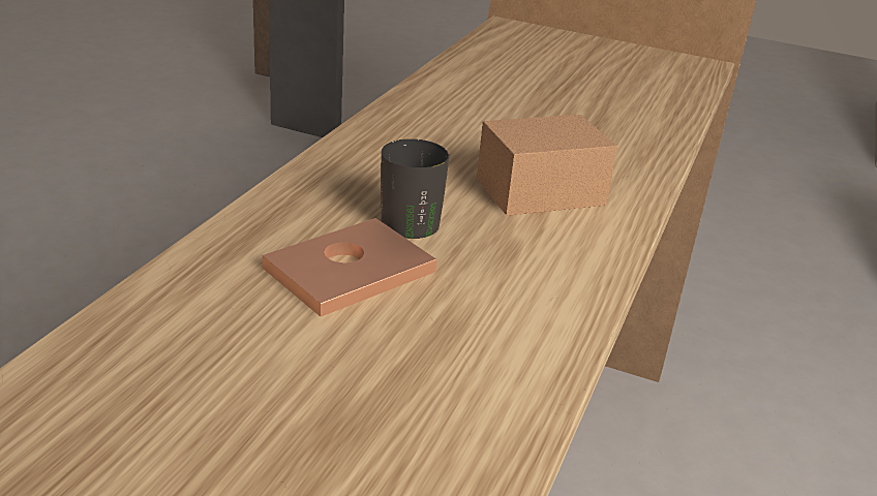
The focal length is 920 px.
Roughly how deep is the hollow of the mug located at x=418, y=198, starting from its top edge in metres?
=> 0.10 m
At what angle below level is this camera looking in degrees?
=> 31°
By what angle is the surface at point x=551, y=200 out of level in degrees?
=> 90°
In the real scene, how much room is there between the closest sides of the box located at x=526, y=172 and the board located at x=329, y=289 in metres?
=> 0.18 m
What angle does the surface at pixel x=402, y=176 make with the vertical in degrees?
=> 1°
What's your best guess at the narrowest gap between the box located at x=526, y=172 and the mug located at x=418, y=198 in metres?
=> 0.09 m
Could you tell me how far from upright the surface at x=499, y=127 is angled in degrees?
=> 89°
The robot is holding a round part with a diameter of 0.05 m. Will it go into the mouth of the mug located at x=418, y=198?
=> yes
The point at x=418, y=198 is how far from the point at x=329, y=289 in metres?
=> 0.19 m
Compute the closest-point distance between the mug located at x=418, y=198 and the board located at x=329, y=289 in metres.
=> 0.01 m
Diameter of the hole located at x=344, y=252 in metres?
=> 0.05 m
